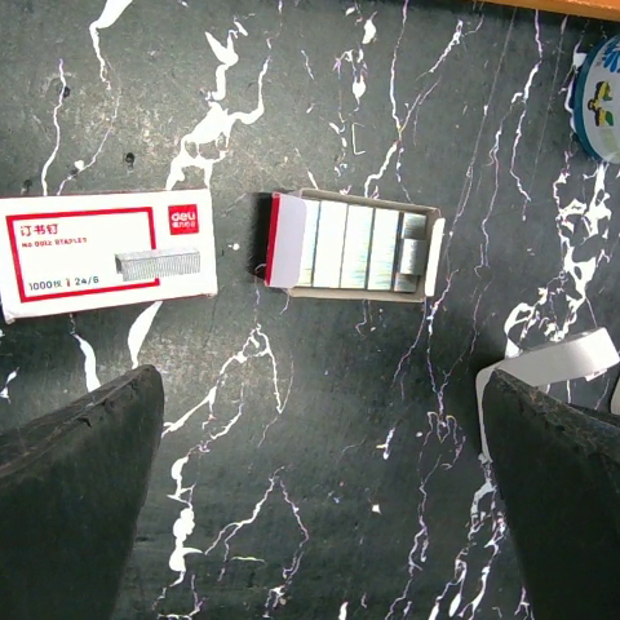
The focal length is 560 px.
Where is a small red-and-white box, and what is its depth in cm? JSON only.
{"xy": [94, 251], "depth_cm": 17.8}
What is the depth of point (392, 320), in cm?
25.9
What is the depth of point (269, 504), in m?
0.250
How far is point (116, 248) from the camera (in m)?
0.181
